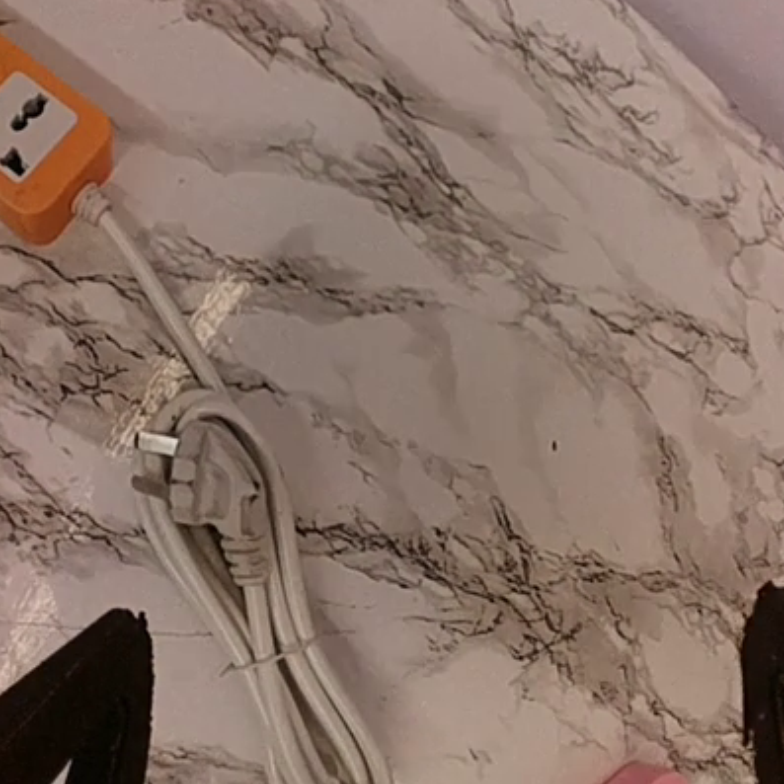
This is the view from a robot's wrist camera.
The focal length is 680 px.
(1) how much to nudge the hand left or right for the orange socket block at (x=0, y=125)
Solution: Estimate: 0.153 meters to the left.
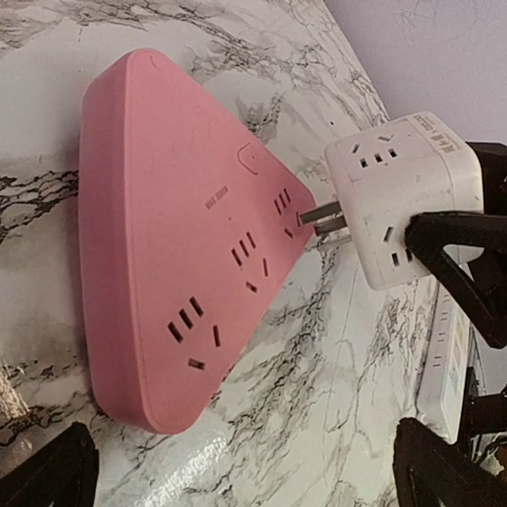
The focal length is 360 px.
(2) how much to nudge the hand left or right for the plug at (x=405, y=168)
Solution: Estimate: 0.059 meters to the right.
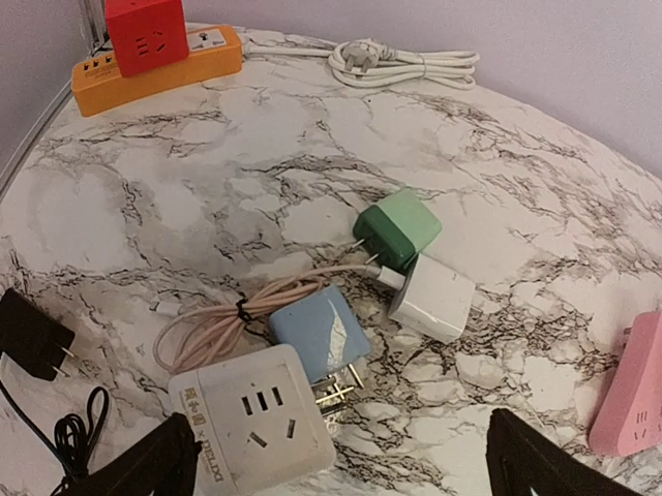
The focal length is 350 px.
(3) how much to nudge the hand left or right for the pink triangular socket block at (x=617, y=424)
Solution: Estimate: 0.205 meters to the right.
